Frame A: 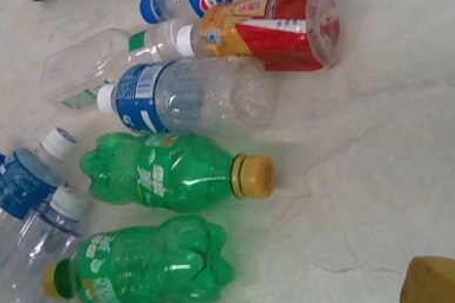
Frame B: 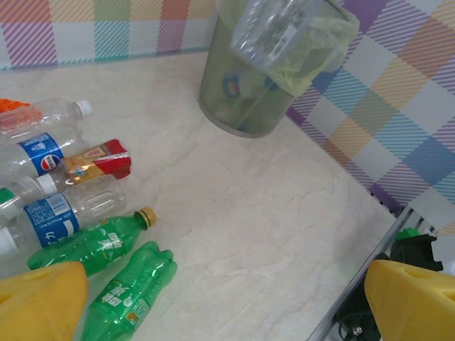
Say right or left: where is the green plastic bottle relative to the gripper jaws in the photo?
left
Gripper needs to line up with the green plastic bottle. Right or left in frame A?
left
